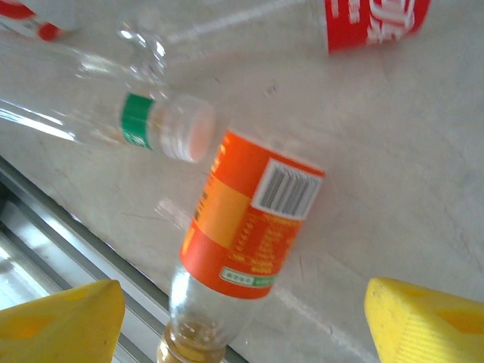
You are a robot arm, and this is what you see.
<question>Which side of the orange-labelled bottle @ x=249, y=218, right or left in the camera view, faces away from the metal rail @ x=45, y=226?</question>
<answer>right</answer>
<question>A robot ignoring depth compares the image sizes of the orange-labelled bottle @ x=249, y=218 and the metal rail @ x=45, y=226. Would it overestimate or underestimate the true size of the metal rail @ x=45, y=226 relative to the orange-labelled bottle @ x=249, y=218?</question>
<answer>underestimate</answer>
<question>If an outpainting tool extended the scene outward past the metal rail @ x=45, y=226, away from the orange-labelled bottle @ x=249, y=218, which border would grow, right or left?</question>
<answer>left</answer>
